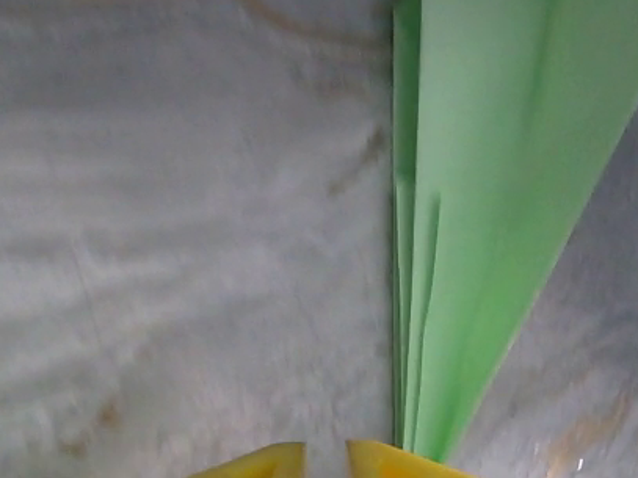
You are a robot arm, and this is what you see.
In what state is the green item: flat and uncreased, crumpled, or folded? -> The green item is folded.
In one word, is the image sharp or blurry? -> Blurry
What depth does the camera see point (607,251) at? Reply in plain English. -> 211mm, roughly.
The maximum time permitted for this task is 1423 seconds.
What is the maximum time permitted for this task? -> 1423 seconds
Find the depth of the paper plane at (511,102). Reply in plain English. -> Depth: 172mm.
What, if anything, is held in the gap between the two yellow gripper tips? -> Nothing is held in the gap between the tips.
